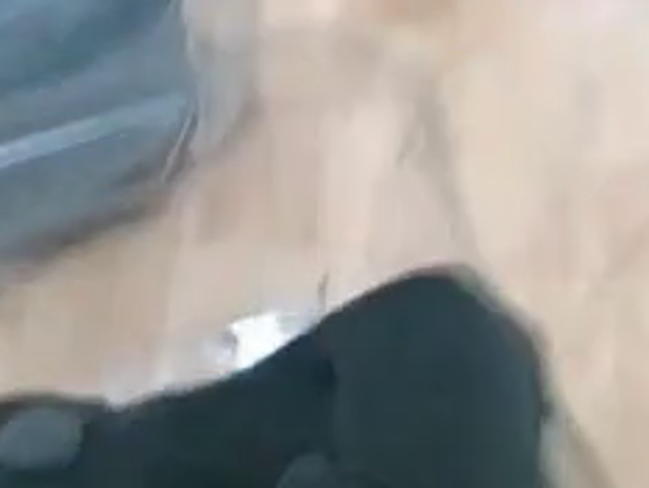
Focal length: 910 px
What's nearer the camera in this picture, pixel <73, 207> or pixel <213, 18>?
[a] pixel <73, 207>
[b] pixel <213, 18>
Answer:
[a]
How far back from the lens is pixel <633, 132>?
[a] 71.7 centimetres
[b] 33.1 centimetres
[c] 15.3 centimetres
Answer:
[b]
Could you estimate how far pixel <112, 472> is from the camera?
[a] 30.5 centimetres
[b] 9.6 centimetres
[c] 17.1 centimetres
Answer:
[c]
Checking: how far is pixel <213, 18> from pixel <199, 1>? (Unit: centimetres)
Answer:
1.2 centimetres.
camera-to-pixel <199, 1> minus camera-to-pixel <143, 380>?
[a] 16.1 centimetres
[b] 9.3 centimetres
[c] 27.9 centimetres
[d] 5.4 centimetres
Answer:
[b]
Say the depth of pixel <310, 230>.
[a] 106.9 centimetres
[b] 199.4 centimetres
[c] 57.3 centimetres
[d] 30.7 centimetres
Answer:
[d]
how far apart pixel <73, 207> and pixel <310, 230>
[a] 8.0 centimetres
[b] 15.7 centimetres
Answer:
[a]
